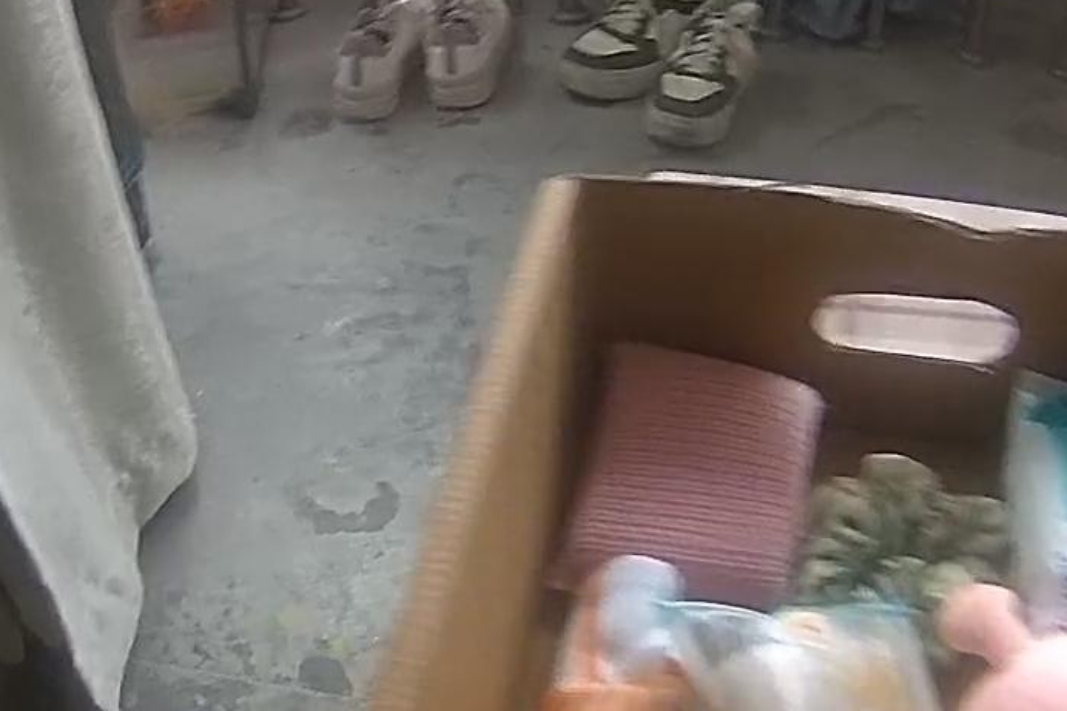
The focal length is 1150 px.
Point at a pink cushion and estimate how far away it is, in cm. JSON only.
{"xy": [699, 463], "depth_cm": 42.9}
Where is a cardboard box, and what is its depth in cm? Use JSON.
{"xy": [716, 267], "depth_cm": 43.6}
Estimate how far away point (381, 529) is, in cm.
100.4
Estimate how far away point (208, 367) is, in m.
1.150
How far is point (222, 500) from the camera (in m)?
1.032
